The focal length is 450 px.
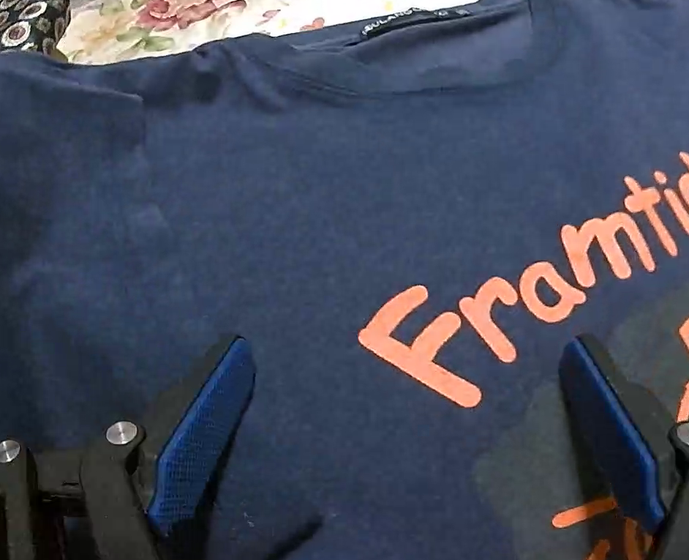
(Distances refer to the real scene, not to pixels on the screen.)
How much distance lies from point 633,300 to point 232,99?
173 mm

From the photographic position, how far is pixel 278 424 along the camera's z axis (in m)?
0.114

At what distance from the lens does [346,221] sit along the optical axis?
145 mm

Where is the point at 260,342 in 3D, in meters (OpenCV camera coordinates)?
(-0.024, 0.018, 0.126)

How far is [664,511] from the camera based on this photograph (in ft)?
0.176

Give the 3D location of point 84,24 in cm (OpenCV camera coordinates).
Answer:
(-67.4, -59.3, 85.4)

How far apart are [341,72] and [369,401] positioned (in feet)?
0.457

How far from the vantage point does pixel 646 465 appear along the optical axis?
2.46 inches

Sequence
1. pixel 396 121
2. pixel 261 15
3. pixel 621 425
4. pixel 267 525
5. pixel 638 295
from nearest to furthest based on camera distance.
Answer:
1. pixel 621 425
2. pixel 267 525
3. pixel 638 295
4. pixel 396 121
5. pixel 261 15

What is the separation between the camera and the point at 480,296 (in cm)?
12.7

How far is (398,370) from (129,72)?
0.169 m

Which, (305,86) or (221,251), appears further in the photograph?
(305,86)

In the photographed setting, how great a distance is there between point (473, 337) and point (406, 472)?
0.041m

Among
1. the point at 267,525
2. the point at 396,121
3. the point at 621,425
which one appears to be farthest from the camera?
the point at 396,121

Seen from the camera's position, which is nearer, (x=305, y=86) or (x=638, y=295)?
(x=638, y=295)

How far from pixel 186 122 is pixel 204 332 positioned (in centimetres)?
9.6

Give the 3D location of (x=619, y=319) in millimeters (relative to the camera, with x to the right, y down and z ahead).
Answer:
(81, 14, 117)

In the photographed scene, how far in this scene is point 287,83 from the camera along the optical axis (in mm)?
182

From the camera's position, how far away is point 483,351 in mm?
119

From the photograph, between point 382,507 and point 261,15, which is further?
point 261,15

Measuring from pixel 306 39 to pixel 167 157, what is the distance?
96mm

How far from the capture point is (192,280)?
5.41 inches

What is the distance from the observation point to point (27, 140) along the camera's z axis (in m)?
0.124
